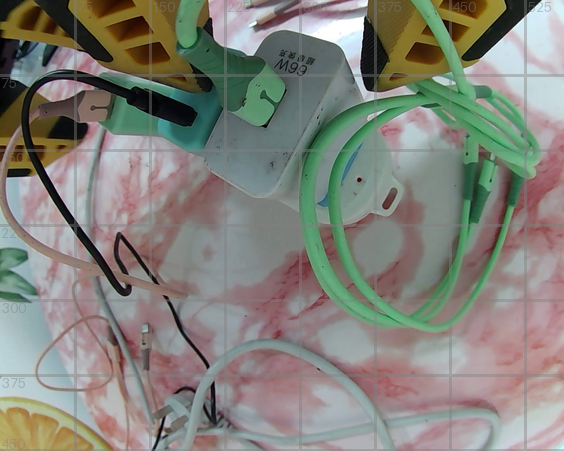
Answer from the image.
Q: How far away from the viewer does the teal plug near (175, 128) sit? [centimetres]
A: Maybe 9.3 cm.
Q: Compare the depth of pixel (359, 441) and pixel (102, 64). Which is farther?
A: Farther: pixel (359, 441)
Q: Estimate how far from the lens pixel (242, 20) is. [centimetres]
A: That's 16.7 cm.
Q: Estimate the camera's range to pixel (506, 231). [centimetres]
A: Looks like 12.0 cm.
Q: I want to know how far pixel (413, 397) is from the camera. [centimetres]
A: Maybe 14.1 cm.
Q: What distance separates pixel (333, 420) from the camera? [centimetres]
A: The depth is 16.0 cm.
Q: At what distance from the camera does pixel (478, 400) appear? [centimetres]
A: I'd say 12.5 cm.
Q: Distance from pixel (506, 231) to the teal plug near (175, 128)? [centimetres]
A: The distance is about 15.6 cm.
